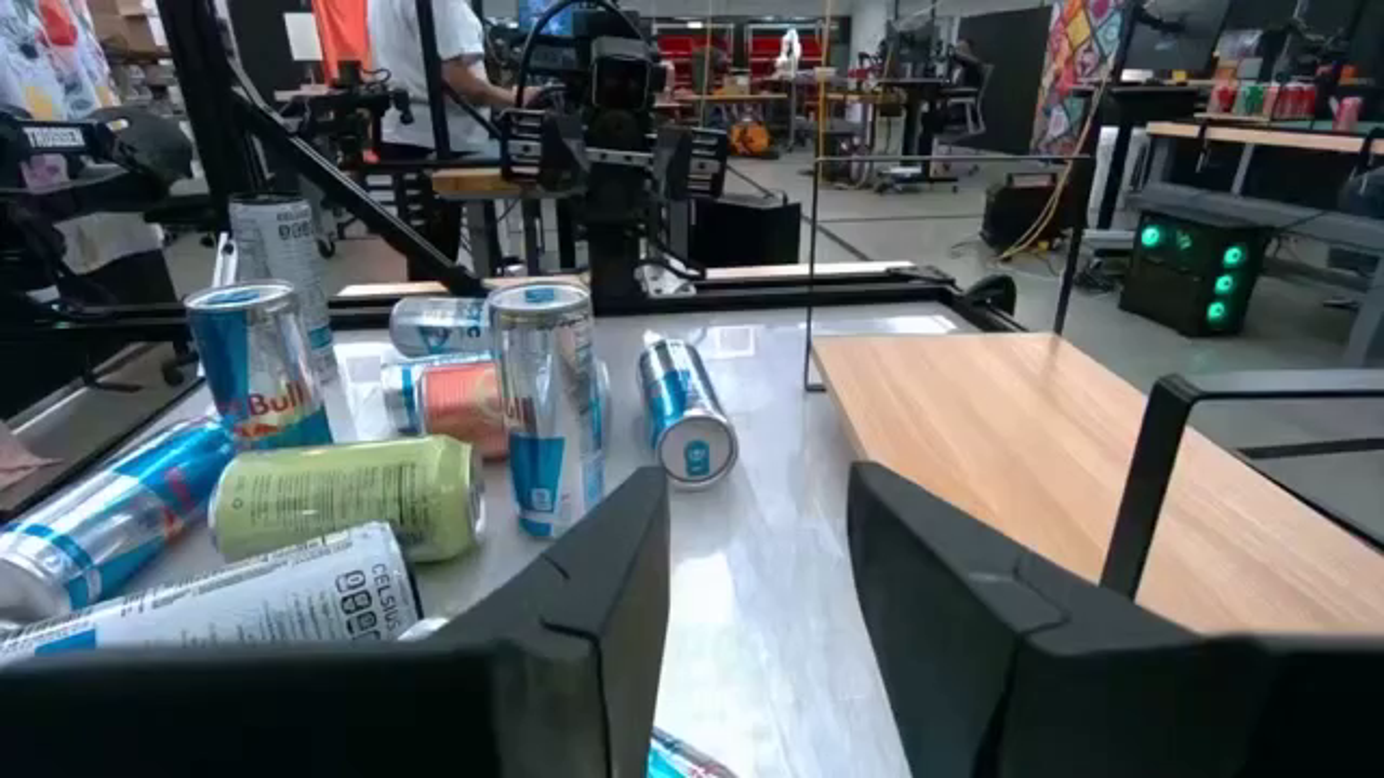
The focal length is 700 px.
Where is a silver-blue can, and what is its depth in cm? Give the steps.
Location: (541, 312)
Endpoints: (505, 413), (599, 403)
Size in pixels = √((599 − 505)² + (413 − 403)²) = 95 px
True size ≈ 4.8 cm
Distance = focal length × true size / size in pixels = 700 × 4.8 / 95 = 35.4 cm
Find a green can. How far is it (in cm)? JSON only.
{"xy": [295, 493], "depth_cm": 33.4}
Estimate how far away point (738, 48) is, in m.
3.896
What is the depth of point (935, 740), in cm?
7.9
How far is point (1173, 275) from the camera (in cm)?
287.2
